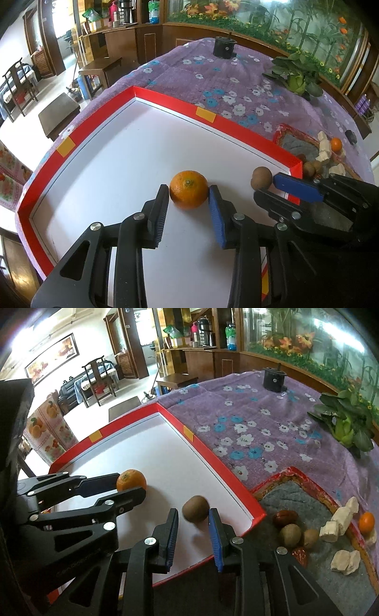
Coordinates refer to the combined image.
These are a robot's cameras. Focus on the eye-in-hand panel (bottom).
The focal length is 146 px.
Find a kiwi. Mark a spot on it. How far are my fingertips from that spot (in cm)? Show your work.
Where the fingertips would meet: pixel (192, 516), depth ≈ 12.9 cm
Kiwi: pixel (196, 509), depth ≈ 12.1 cm
Forward = object depth - fingertip depth = 12.1 - 12.9 = -0.8 cm
Right of the fingertips ≈ 0.3 cm
Down from the fingertips ≈ -0.9 cm
Straight-line distance = √(forward² + right² + down²) = √((-0.8)² + 0.3² + (-0.9)²) = 1.2 cm
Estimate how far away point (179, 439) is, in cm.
20.9
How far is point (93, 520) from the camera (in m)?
0.078
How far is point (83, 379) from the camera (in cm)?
184.0
